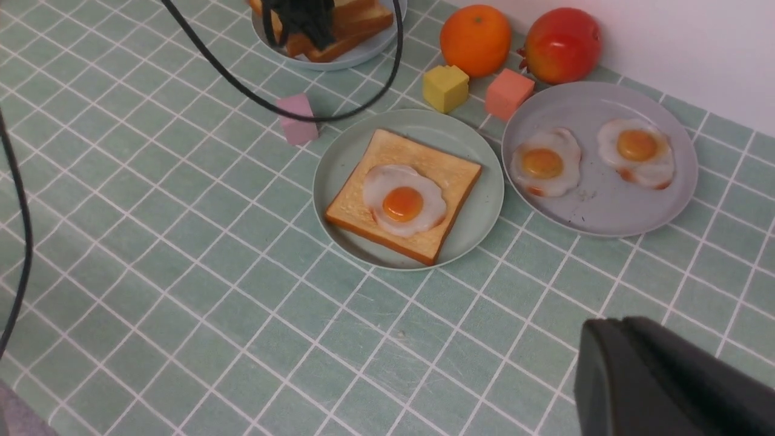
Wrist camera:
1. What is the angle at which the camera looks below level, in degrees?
60°
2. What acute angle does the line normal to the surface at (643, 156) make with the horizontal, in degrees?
79°
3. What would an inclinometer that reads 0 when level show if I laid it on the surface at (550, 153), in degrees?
8°
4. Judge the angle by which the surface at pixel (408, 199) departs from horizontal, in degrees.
3°
